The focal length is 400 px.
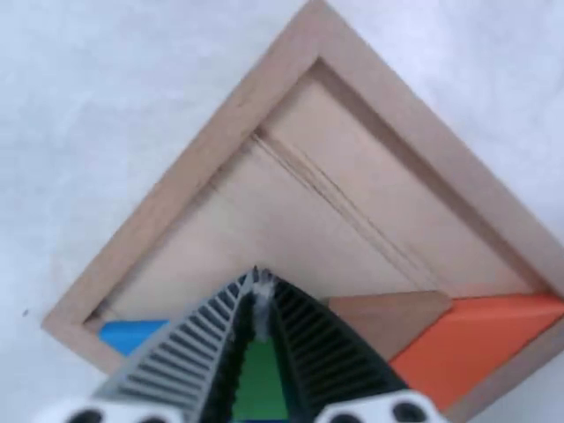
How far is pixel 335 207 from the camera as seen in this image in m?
0.12

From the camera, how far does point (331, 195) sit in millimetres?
115

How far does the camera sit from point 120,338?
127 mm

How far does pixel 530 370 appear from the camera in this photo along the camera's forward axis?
0.13m

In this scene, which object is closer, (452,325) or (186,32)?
(186,32)

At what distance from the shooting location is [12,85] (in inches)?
4.26

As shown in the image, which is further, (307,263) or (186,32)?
(307,263)

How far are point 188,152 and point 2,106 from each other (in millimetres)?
53

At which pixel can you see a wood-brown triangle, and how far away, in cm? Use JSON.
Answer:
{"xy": [387, 316], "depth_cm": 12.1}

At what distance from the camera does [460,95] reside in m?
0.10

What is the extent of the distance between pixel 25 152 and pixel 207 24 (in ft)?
0.21

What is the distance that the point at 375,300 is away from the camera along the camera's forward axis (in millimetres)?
124

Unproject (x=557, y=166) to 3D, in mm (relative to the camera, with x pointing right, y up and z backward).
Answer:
(76, 13, -109)

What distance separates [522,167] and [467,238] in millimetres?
24

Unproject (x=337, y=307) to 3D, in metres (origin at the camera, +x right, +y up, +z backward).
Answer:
(0.017, -0.029, -0.123)

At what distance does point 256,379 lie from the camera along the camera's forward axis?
0.436ft

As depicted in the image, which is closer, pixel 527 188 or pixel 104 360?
pixel 527 188

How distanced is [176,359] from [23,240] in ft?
0.23
